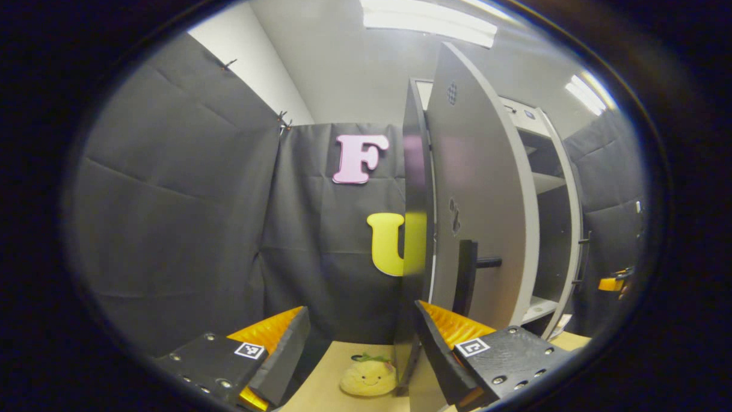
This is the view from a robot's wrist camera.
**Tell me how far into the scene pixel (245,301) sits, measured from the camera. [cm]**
From where the picture was taken, pixel (245,301) is about 61.4 centimeters away.

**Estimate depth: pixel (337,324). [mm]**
From the lens, pixel (337,324) is about 766 millimeters away.

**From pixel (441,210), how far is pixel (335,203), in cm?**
Measured in 3D, the distance from pixel (441,210) to pixel (335,203) is 64.6 centimeters.

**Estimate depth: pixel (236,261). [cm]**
Along the camera's viewing axis, pixel (236,261) is 63.2 centimeters out.

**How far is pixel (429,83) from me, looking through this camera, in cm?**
Pixel (429,83) appears at a camera distance of 44.6 centimeters.

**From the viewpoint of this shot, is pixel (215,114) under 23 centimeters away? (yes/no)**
No.

